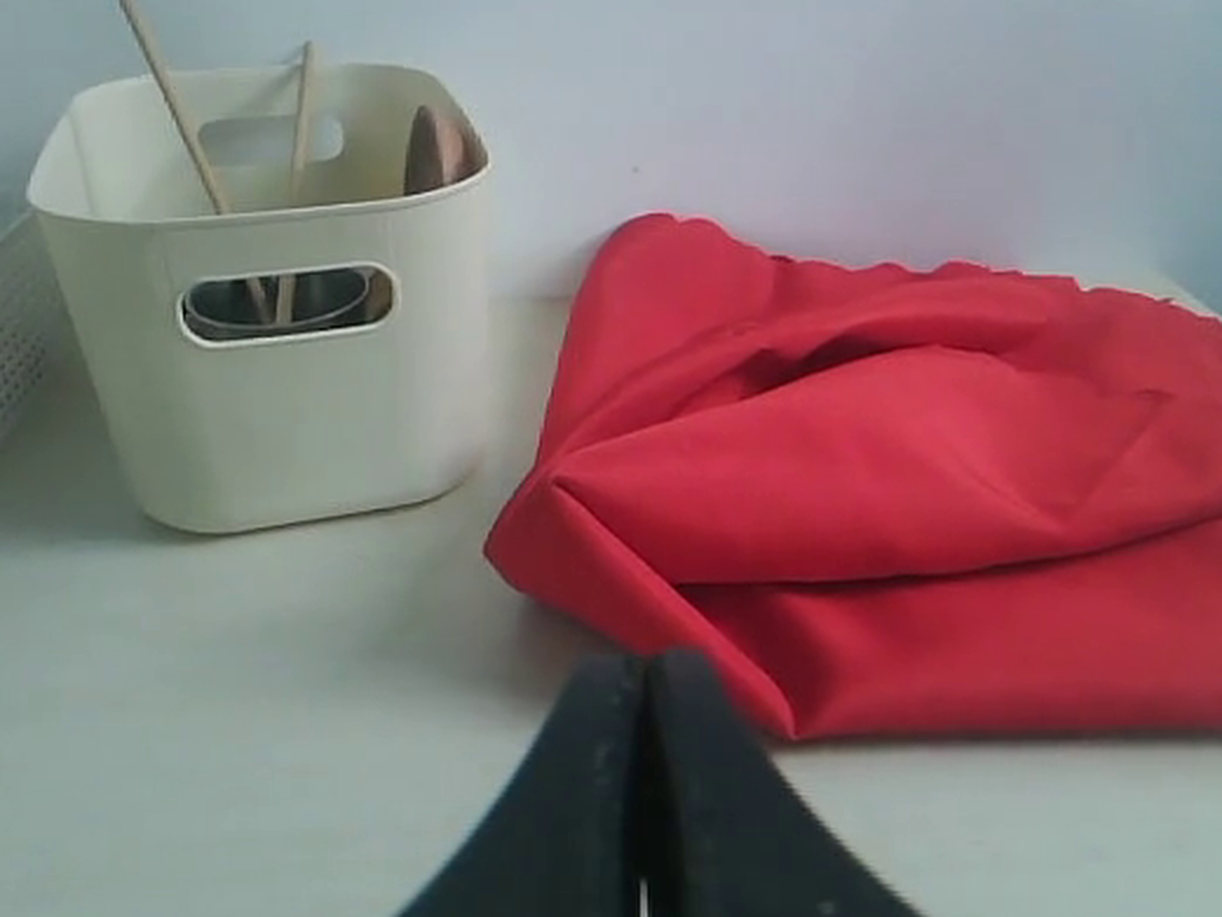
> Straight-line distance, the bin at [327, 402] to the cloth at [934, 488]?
Estimated: 24.2 centimetres.
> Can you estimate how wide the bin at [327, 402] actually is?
roughly 16.0 centimetres
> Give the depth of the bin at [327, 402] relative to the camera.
Approximately 46.7 centimetres.
